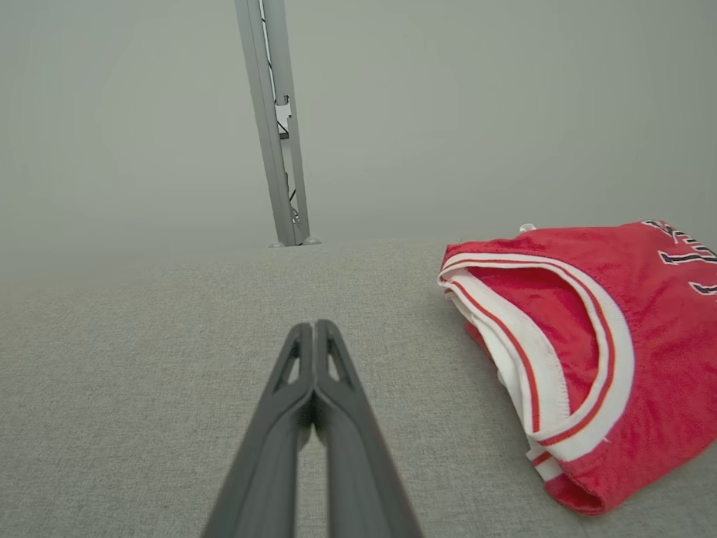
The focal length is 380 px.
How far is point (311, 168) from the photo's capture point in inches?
28.19

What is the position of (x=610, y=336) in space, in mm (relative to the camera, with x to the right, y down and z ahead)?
(142, 39, 231)

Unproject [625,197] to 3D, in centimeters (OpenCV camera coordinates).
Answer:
(49.9, -13.3, 78.7)

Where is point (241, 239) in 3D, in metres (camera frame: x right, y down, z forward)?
(-0.238, -0.060, 0.756)

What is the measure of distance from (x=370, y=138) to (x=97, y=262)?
1.999 ft

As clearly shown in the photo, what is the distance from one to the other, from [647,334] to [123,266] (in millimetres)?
502

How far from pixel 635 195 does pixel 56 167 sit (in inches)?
42.77

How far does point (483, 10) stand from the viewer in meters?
0.63

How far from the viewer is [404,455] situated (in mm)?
214

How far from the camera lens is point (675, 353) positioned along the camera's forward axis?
0.23m

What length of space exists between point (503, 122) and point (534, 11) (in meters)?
0.16

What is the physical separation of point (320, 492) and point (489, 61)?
0.69 metres

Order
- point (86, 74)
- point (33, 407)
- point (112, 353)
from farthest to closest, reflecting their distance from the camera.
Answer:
point (86, 74)
point (112, 353)
point (33, 407)

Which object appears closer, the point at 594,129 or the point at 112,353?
the point at 112,353

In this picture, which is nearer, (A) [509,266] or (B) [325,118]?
(A) [509,266]

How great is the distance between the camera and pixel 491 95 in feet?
2.24

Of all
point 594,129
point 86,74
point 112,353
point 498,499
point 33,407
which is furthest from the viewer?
point 594,129

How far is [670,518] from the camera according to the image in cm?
18.8

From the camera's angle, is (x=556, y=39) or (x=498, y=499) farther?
(x=556, y=39)

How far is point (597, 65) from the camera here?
67.6 centimetres

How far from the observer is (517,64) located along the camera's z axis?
66.6 cm

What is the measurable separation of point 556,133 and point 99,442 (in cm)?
79.3

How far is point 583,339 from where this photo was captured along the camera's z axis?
233mm
